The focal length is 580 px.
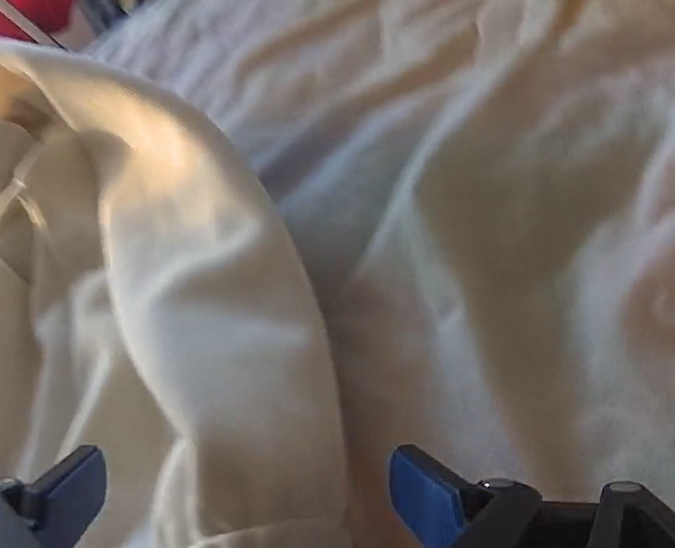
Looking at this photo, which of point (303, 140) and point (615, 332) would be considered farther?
point (303, 140)

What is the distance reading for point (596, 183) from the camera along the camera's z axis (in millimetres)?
208

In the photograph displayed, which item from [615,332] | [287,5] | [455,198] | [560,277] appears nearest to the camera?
[615,332]

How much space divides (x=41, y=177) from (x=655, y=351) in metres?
0.36

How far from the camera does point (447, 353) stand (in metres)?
0.20

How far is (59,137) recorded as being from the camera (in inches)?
14.01

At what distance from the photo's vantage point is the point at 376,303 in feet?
0.74

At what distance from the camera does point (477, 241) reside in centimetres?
21.8

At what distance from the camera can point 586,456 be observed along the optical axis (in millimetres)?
153

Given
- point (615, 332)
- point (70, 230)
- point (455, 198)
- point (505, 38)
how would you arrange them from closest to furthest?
point (615, 332) < point (455, 198) < point (505, 38) < point (70, 230)

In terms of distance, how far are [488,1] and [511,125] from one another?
12.0 cm

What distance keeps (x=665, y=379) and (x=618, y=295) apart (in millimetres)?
34

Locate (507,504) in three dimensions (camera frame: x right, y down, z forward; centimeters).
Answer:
(2.9, 3.7, 8.7)

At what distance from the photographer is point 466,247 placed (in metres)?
0.22

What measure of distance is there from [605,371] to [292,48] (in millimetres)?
321

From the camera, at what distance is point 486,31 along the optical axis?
0.980 feet

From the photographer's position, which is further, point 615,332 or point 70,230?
point 70,230

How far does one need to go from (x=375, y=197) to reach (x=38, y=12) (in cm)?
130.3

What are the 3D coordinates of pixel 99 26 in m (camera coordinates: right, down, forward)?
(-0.611, -0.681, 1.377)

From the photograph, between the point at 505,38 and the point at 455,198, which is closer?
the point at 455,198

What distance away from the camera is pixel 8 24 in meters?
1.14

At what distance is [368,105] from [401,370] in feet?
0.54

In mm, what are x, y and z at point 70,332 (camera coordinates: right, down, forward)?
(-146, 31, 296)
